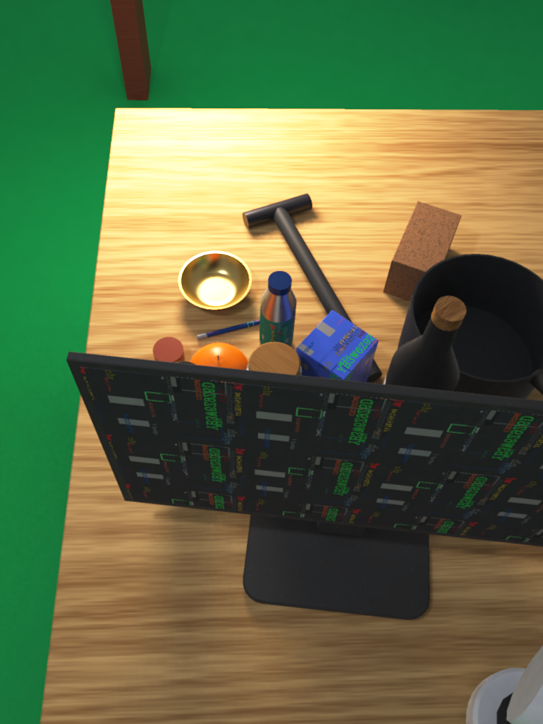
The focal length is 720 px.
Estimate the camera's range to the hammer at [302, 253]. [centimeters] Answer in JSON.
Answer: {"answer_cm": 107.7}
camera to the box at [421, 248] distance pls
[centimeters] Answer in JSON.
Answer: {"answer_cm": 102.3}
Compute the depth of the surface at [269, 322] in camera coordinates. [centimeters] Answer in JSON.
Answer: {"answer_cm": 93.7}
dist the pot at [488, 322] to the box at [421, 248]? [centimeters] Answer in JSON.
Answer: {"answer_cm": 15.0}
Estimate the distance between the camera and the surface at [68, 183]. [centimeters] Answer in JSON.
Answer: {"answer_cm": 242.5}
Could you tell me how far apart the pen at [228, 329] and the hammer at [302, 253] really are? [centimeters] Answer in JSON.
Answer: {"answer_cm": 16.8}
